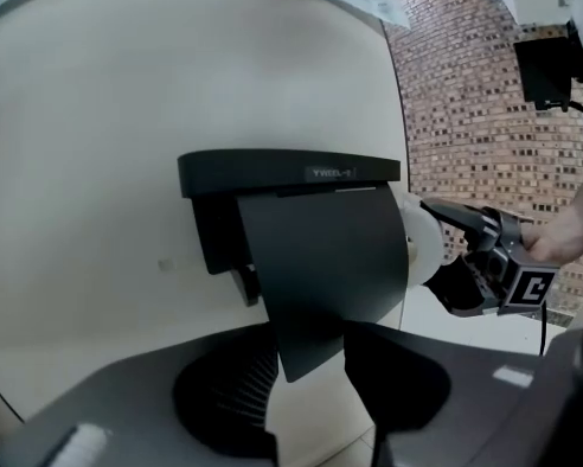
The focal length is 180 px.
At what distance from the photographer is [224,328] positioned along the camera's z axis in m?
0.197

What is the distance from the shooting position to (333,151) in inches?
9.24

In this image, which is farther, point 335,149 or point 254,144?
point 335,149

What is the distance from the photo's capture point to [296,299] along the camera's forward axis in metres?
0.092

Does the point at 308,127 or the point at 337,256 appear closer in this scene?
the point at 337,256

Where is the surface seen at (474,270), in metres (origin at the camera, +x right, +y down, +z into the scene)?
(0.204, 0.042, 0.140)

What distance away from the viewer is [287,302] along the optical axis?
0.089 meters

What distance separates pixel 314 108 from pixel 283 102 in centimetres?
4.6

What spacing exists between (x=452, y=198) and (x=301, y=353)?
1.980 m

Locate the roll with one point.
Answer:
[429,247]

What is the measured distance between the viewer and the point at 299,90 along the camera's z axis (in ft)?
0.653

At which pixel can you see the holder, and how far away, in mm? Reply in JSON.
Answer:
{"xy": [284, 176], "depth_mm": 92}

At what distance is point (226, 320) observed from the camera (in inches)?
7.79

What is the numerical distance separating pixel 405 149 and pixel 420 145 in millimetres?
1687

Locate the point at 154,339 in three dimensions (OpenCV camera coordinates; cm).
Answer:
(-15.7, 11.8, 16.1)

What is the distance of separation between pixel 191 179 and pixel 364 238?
0.102 m

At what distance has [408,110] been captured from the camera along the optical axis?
1.425 m

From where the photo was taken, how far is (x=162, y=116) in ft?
0.461

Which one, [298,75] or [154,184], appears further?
[298,75]
